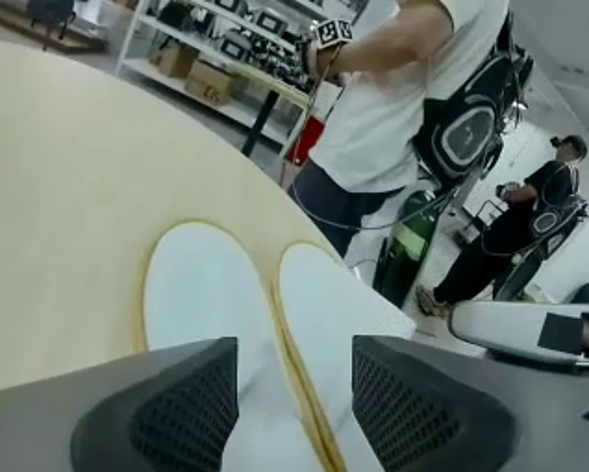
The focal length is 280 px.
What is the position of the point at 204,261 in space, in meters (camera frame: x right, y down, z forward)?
(-0.073, 0.022, 0.224)

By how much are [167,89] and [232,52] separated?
83.4 centimetres

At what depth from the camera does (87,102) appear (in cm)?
33.0

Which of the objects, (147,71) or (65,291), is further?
(147,71)

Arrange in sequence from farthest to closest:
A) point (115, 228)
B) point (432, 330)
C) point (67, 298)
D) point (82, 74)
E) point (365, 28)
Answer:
1. point (365, 28)
2. point (432, 330)
3. point (82, 74)
4. point (115, 228)
5. point (67, 298)

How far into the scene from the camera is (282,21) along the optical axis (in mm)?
2224

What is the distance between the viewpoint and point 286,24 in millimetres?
2257

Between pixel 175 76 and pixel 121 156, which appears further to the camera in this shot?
pixel 175 76

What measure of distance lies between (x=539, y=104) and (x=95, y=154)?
20.439 ft

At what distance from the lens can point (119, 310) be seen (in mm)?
171

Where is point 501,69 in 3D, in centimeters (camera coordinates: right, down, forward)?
(50.0, -38.8, 50.7)

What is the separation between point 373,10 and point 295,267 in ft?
10.306

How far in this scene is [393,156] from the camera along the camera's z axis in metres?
0.622

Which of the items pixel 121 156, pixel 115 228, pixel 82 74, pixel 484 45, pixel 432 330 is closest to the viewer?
pixel 115 228

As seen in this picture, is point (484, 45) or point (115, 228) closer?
point (115, 228)

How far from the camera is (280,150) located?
3.000 metres

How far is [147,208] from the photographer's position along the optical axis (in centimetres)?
25.5

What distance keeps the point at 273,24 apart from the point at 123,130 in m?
2.696

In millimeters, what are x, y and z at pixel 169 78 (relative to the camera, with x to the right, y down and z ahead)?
(-1275, -1566, 2413)

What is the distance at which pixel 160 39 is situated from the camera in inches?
102.98

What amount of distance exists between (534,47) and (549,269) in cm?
312.0

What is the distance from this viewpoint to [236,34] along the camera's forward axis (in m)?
2.315

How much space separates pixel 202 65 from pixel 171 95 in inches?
21.56
